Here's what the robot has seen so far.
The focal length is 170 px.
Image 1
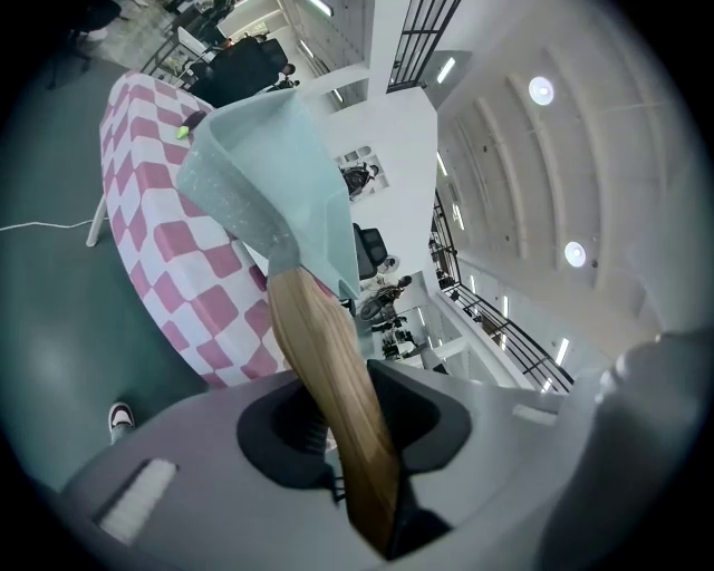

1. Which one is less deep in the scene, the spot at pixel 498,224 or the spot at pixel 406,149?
the spot at pixel 406,149
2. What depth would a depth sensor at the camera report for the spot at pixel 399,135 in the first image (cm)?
277 centimeters
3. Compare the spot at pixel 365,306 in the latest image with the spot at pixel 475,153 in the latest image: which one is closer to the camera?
the spot at pixel 365,306 in the latest image
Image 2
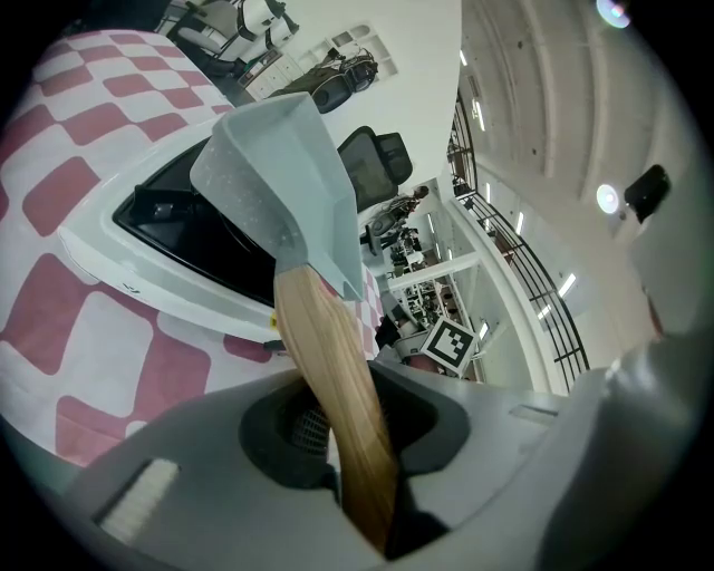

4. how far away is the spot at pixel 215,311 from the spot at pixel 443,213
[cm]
635 centimeters
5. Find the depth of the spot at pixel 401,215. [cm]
262 centimeters
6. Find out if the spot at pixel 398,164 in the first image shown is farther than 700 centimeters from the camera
no
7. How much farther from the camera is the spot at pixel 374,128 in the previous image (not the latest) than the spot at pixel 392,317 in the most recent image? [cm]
241 centimeters
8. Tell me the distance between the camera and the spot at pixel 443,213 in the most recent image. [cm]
505 centimeters
